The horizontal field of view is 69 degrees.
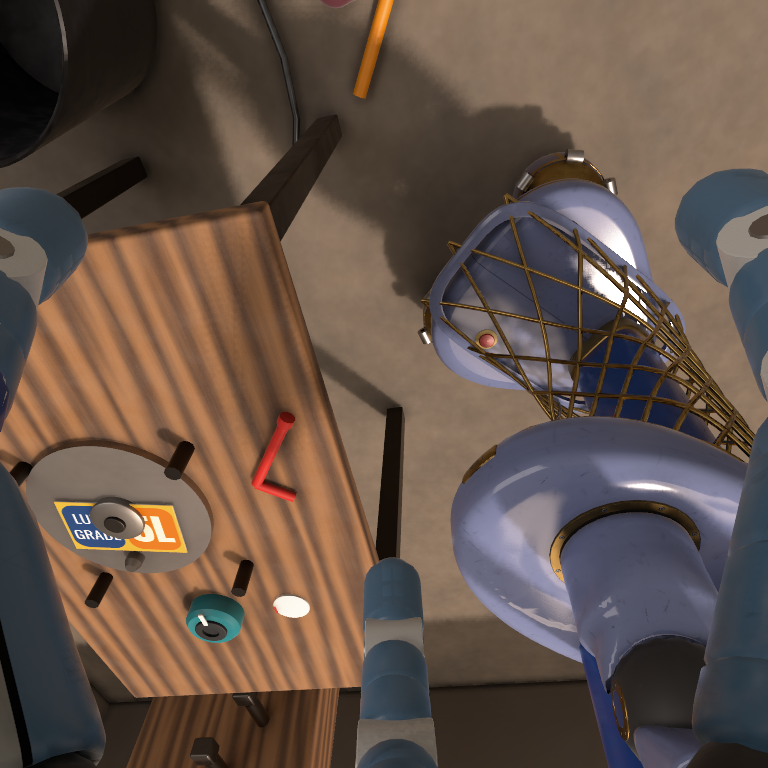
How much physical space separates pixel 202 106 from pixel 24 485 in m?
0.869

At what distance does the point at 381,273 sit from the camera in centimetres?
141.0

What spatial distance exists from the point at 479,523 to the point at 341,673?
58.6 centimetres

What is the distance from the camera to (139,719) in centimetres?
266.2

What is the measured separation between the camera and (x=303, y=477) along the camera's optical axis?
748 millimetres

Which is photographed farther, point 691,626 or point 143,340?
point 143,340

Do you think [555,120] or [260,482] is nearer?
[260,482]

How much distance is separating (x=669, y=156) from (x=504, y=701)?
2.220 m

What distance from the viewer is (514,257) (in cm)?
109.8

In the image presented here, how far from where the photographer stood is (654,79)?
1.138m

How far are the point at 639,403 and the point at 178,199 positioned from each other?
3.647 ft

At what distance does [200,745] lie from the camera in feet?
3.900

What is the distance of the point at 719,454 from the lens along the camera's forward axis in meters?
0.605

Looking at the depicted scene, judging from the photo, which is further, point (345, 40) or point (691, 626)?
point (345, 40)

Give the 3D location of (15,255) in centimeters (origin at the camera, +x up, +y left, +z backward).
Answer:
(2.1, 6.0, -9.1)

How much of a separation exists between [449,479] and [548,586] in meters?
1.139

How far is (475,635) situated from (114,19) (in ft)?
7.505

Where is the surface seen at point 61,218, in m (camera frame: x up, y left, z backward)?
(0.031, 0.061, -0.105)

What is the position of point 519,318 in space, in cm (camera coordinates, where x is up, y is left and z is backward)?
(12.9, -26.8, -109.8)

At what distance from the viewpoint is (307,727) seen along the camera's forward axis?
52.18 inches

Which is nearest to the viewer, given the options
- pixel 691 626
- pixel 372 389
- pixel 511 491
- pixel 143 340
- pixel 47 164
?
pixel 691 626

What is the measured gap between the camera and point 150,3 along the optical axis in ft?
3.569

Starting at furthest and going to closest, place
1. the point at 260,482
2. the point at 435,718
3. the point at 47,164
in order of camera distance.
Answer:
the point at 435,718 > the point at 47,164 > the point at 260,482
